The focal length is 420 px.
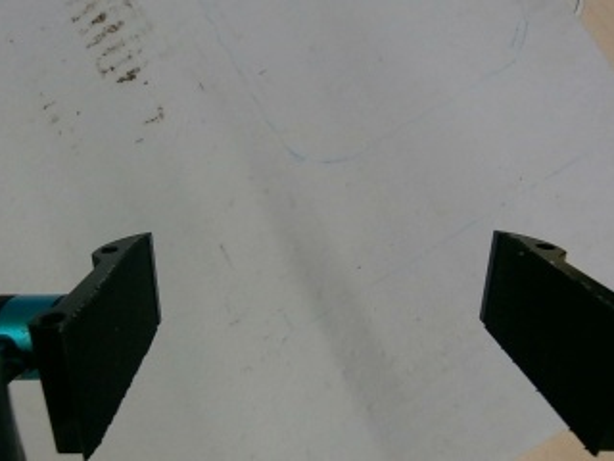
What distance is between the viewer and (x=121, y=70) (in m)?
0.258

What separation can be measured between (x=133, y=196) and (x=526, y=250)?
0.220 m

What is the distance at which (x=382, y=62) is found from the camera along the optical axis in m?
0.266

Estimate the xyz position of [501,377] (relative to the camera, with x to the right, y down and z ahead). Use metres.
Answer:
(0.111, 0.084, 0.246)

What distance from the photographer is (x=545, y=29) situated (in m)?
0.274

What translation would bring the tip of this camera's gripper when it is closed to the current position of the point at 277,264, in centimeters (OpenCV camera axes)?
(-1.8, 1.4, 13.5)

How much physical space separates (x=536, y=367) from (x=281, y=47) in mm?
236

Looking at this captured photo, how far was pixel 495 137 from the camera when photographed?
26.3 cm

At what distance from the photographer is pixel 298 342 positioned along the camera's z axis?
0.796 ft

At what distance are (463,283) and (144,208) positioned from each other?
19.5 centimetres

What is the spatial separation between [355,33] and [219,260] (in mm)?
167

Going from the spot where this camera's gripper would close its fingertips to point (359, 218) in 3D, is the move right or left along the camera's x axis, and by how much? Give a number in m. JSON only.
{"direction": "right", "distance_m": 0.031}

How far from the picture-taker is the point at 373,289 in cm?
24.9

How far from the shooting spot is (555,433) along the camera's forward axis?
24.4 centimetres

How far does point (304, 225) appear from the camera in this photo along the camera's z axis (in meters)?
0.251

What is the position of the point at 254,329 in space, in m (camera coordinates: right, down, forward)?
(-0.031, 0.058, 0.242)

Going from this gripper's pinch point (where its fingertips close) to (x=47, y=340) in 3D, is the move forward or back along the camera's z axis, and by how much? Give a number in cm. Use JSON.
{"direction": "back", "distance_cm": 5.4}

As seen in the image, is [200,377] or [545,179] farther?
[545,179]

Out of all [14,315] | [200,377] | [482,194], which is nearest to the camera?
[14,315]

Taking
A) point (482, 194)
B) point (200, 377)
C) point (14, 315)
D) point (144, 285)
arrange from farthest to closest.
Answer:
point (482, 194) → point (200, 377) → point (144, 285) → point (14, 315)

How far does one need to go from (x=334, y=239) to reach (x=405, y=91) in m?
0.103

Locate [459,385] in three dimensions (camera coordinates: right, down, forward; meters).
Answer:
(0.086, 0.088, 0.245)

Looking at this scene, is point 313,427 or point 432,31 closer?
point 313,427

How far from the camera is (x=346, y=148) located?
0.258 metres

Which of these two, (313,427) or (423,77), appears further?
(423,77)

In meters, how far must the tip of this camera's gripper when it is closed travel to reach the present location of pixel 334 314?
0.140

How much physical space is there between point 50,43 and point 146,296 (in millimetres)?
250
